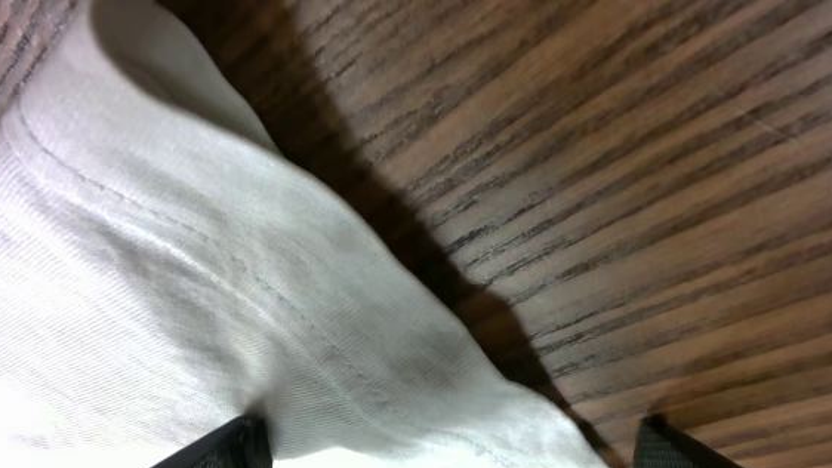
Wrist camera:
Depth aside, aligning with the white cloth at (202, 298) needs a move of 4.0 cm to the left and 3.5 cm up.
